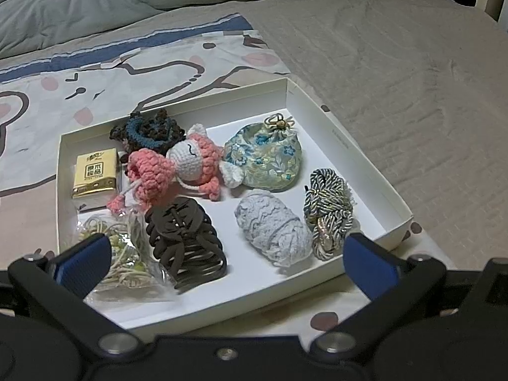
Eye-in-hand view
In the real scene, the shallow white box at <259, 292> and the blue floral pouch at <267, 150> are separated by 7.1 inches, point to point.
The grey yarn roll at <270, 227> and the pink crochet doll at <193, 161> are 4.5 inches apart.
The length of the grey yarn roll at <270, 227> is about 3.2 inches.
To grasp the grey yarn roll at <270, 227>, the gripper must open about 1.8 inches.
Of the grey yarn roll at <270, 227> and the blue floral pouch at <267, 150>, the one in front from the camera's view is the grey yarn roll.
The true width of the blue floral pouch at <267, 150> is 2.9 inches.
